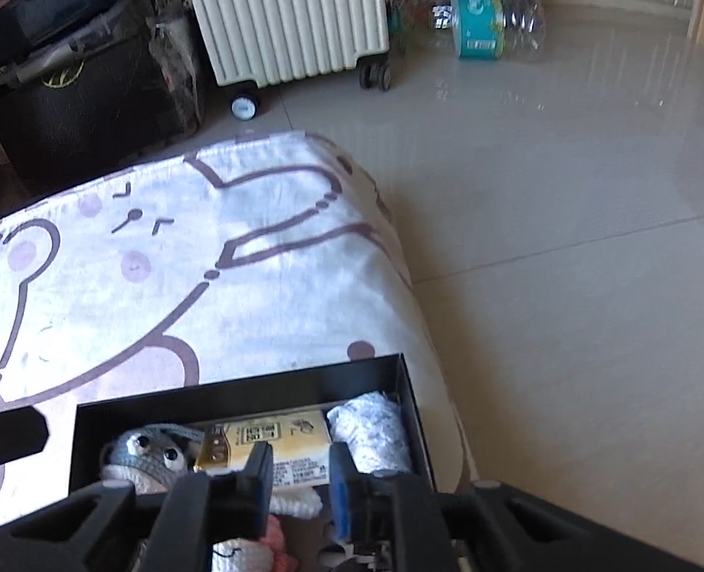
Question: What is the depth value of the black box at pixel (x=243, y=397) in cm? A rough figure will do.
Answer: 26

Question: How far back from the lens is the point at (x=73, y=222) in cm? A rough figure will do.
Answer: 46

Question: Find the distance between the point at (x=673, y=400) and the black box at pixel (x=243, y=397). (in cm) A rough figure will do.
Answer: 51

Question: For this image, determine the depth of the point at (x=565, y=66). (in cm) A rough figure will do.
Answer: 97

